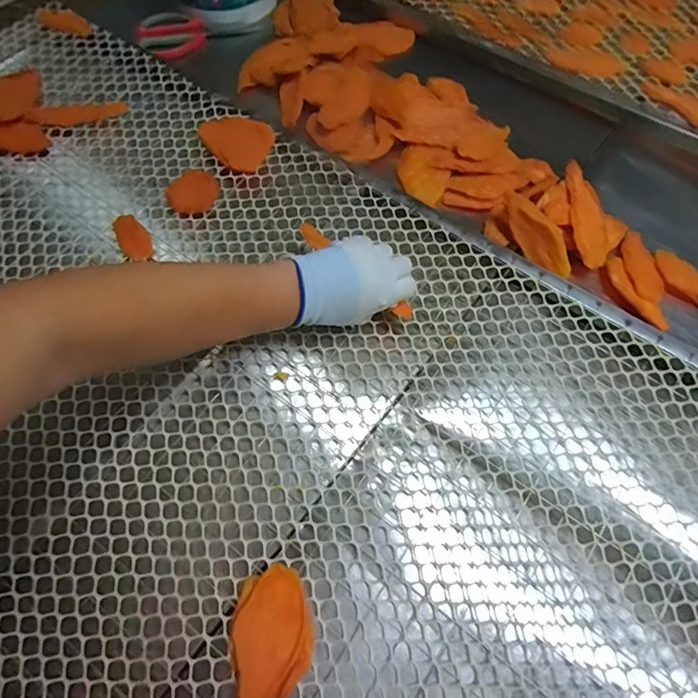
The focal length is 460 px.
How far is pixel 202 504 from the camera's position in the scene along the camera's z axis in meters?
0.429

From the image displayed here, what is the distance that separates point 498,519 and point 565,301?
0.241m

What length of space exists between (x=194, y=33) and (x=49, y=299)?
0.602m

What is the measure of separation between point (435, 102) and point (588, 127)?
0.692 feet

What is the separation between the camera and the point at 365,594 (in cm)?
40.4

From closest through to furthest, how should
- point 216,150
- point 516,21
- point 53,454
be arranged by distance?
point 53,454 < point 216,150 < point 516,21

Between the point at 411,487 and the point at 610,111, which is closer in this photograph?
the point at 411,487

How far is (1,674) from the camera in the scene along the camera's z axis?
37.4 centimetres

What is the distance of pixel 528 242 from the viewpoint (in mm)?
531

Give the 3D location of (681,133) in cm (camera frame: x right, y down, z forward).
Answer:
(42.4, -27.5, 59.0)

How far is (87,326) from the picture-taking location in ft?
0.930

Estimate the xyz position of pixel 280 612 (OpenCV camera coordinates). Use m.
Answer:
(-0.057, 0.217, 0.380)

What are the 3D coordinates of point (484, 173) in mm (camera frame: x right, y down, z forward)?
(169, -219, 577)

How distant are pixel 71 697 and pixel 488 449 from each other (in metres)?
0.411

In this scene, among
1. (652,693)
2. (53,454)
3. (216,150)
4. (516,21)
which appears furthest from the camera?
(516,21)

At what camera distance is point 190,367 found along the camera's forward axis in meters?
0.477

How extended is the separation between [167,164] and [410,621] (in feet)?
1.913

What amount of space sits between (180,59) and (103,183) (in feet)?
0.815

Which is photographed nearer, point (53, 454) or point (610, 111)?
point (53, 454)

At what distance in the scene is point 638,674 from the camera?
0.377m

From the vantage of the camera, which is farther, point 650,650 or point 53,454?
point 53,454

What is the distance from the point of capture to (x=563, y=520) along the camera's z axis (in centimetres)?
42.2

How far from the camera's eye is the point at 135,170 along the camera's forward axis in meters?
0.585
